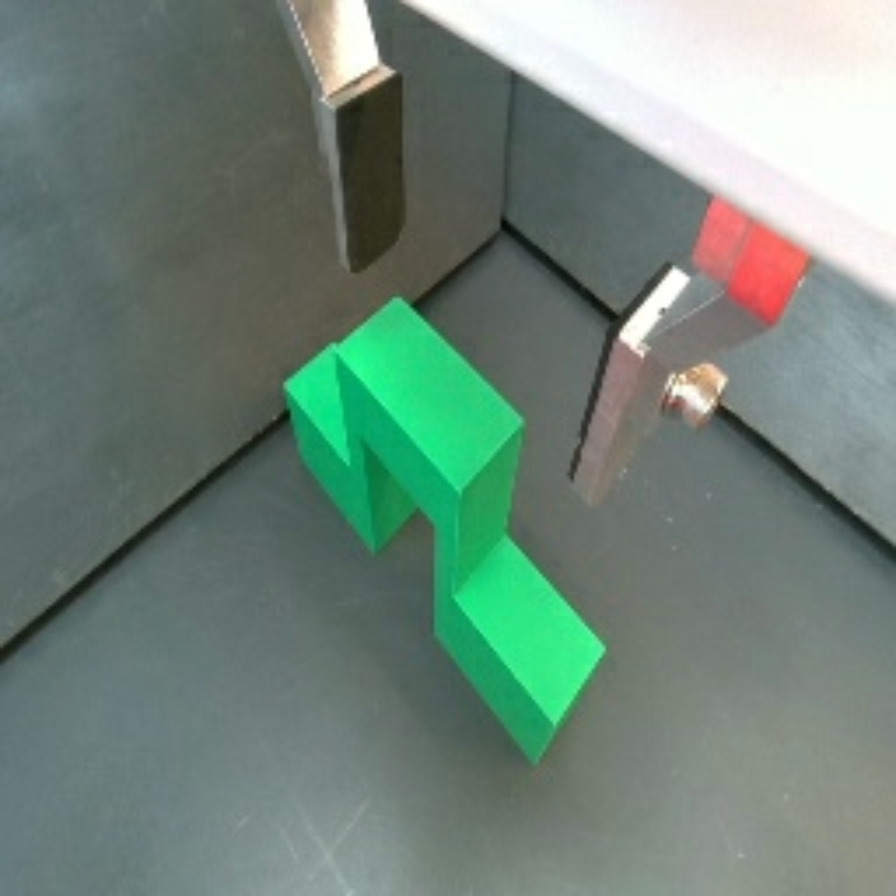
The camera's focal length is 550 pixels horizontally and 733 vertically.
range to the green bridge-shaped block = 18.0 cm
